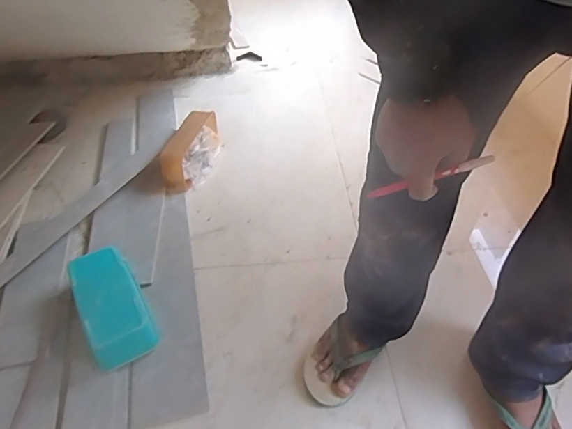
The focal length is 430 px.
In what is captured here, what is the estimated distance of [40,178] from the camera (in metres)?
1.237

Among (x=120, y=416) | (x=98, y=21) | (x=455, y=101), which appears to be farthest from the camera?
(x=98, y=21)

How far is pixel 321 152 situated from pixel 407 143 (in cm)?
85.8

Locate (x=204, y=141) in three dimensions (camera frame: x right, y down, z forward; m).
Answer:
(-0.240, -0.215, 1.255)

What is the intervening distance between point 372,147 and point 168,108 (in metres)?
1.106

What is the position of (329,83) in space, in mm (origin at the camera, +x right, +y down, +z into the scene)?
(163, -489, 1606)

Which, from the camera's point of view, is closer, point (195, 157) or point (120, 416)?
point (120, 416)

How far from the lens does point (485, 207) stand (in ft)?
3.741

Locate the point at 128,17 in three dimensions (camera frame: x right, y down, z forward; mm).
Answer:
(-408, -509, 1109)

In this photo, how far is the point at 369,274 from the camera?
0.738 metres

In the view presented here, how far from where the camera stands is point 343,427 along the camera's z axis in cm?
75.3

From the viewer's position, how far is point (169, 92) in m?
1.611

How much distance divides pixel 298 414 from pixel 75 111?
1.347 meters

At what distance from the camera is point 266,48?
73.51 inches

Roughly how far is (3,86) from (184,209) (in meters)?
1.018

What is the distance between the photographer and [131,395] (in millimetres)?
799

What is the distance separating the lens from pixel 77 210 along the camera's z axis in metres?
1.073

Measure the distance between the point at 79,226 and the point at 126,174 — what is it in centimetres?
18.0

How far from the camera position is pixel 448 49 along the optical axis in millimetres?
424

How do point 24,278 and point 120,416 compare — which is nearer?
point 120,416

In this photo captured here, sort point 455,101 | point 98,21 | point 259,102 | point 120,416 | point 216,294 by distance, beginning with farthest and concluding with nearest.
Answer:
point 259,102, point 98,21, point 216,294, point 120,416, point 455,101

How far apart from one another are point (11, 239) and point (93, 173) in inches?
12.40

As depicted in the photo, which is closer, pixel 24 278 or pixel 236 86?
pixel 24 278
